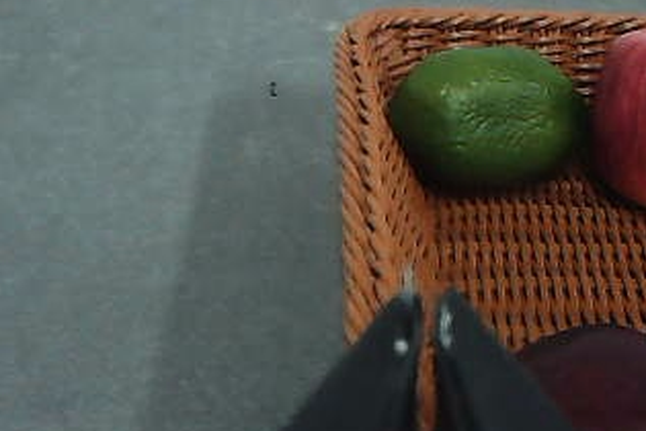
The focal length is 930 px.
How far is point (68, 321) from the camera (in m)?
0.316
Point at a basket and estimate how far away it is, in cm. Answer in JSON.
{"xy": [552, 257], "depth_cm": 34.7}
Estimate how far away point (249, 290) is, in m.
0.336
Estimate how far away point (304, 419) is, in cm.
9.2
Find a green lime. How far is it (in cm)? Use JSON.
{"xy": [482, 118], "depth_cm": 35.4}
